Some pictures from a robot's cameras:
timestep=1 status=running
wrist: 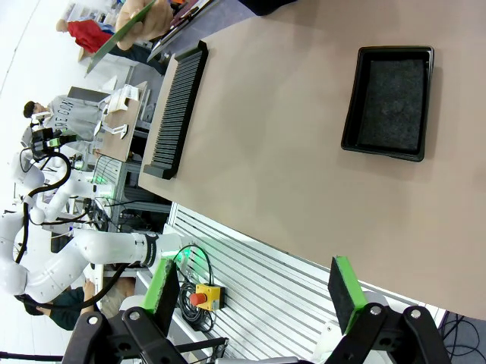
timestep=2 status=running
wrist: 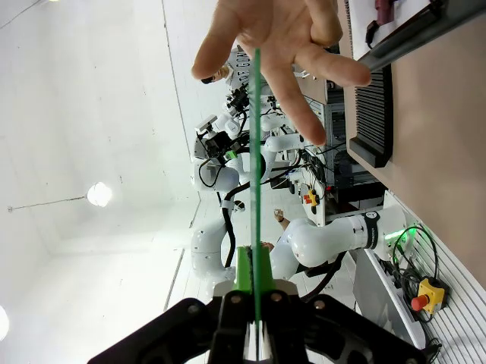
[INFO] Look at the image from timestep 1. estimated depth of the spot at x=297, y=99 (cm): 53.9
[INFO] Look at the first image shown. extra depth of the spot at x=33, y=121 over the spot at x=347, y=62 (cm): 24.7
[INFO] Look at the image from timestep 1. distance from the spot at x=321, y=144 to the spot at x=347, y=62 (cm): 17.1
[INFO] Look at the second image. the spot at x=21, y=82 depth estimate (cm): 333.2
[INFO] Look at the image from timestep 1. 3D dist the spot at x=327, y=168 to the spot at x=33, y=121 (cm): 91.2
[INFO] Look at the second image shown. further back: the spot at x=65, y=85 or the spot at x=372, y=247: spot at x=65, y=85
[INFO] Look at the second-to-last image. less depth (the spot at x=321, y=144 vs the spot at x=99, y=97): spot at x=321, y=144
